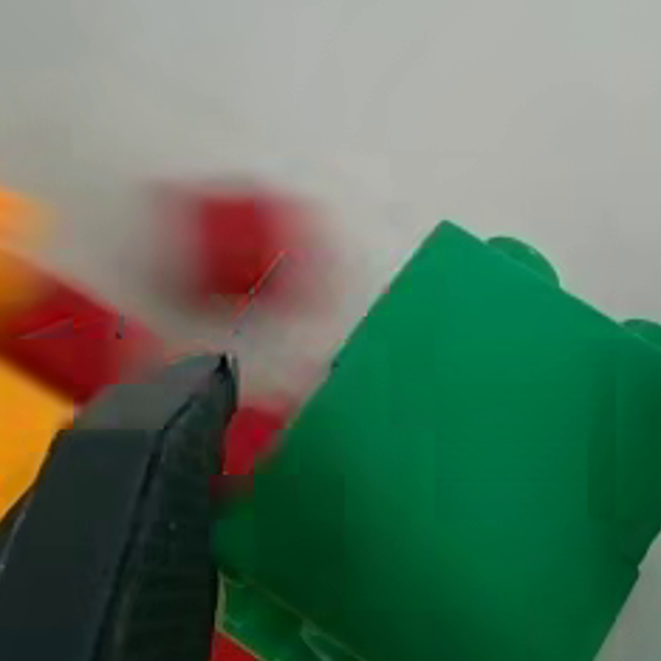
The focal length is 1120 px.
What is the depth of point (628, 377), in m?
0.10
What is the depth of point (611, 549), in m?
0.10
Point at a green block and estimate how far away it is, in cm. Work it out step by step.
Pixel: (430, 549)
Endpoints: (316, 393), (623, 604)
Span in pixels = √((623 - 316)² + (604 - 393)²) = 373 px
Actual span ≈ 3.2 cm
Distance from the camera = focal length × actual span / span in pixels = 1120 × 3.2 / 373 = 9.6 cm
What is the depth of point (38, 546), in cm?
6.6
